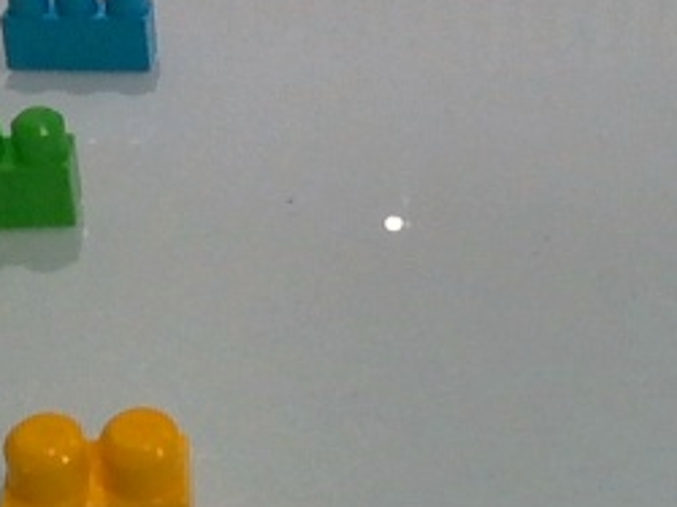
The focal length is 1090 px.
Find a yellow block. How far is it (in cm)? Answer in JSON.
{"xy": [96, 492], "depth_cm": 35.7}
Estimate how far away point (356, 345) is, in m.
0.477
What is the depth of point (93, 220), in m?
0.566
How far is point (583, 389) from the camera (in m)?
0.449
